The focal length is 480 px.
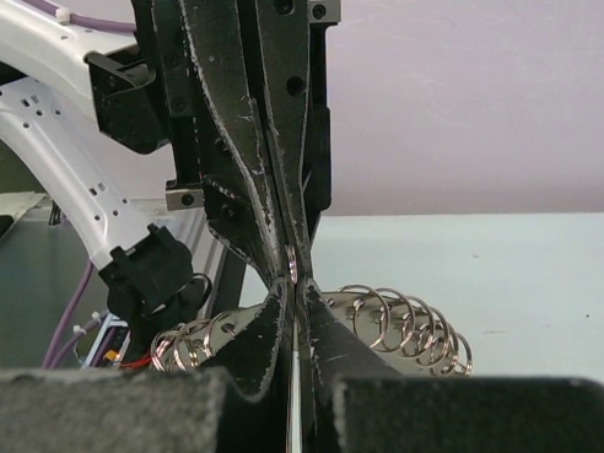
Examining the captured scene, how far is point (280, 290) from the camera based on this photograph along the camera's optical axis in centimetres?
12.7

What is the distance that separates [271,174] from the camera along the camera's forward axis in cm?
18.1

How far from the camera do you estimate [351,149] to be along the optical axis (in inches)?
29.47

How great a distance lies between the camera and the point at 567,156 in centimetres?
73.1

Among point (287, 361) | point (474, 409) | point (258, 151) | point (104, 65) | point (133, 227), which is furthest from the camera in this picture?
point (133, 227)

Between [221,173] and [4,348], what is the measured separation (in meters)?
0.54

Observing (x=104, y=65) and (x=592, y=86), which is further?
(x=592, y=86)

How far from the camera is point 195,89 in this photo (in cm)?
20.4

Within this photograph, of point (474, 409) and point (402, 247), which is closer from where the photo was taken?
point (474, 409)

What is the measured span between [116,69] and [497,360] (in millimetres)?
479

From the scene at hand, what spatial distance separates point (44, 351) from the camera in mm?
581

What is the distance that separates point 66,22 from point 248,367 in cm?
38.1

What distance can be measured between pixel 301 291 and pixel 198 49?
11.5 cm

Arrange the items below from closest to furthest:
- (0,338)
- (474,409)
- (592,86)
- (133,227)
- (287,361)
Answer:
(474,409), (287,361), (133,227), (0,338), (592,86)

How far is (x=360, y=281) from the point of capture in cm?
64.8

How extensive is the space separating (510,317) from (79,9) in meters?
0.71

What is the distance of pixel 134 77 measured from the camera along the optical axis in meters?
0.32

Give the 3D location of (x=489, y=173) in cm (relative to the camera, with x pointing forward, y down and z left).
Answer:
(75.7, -8.3, -29.5)

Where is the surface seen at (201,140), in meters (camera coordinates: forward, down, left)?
(0.214, -0.038, 0.044)

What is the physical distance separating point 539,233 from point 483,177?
0.402 feet

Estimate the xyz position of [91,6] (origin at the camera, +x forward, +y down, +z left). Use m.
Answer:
(0.673, -0.310, 0.296)

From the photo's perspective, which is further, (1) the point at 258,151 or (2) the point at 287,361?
(1) the point at 258,151

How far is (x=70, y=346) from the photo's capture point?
55.5cm
